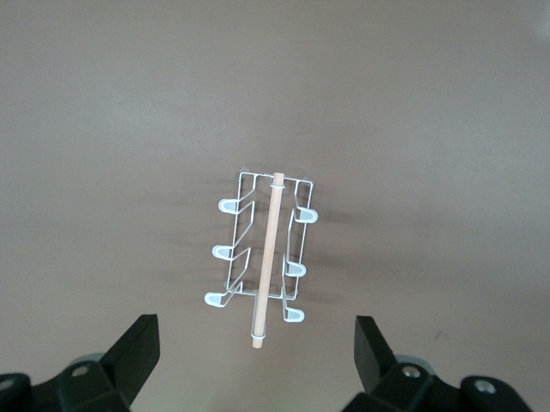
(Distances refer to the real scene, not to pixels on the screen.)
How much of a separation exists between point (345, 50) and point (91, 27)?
0.444 metres

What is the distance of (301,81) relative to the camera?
588mm

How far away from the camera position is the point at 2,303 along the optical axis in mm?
641

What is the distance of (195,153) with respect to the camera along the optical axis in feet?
1.985

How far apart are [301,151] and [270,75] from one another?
0.470 feet

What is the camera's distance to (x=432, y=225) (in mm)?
628

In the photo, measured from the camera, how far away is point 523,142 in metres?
0.608

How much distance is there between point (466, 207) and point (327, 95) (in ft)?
1.095

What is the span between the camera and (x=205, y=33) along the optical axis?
1.887 feet

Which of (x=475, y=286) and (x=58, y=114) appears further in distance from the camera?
(x=475, y=286)

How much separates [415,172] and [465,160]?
95mm

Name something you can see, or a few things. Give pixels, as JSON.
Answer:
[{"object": "cup holder", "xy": [263, 263]}]

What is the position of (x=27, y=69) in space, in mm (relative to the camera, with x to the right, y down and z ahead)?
(-439, -247, 580)

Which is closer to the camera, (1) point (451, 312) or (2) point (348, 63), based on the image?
(2) point (348, 63)

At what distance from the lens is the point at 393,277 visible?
64.2 centimetres

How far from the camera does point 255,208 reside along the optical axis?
0.618 meters

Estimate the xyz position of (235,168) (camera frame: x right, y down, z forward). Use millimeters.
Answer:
(-78, -75, 610)

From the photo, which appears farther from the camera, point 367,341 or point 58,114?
point 58,114
